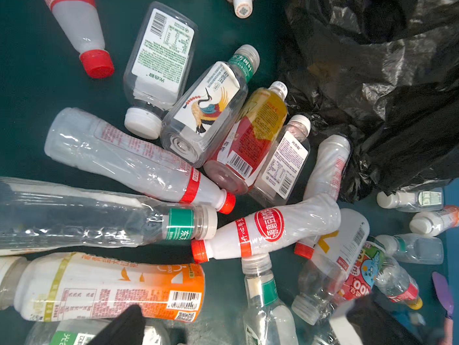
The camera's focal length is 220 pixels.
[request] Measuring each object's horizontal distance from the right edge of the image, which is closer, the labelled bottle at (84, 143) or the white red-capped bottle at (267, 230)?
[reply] the white red-capped bottle
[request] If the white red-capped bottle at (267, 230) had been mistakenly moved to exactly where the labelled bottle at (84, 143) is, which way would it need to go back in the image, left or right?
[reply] right
